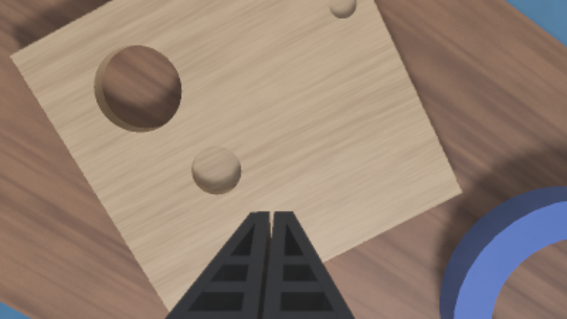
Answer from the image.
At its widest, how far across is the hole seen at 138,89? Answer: 3.5cm
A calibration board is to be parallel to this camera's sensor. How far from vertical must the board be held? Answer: 79 degrees
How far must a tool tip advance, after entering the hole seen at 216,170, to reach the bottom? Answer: 0.6cm
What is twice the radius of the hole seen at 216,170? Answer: 2.1cm
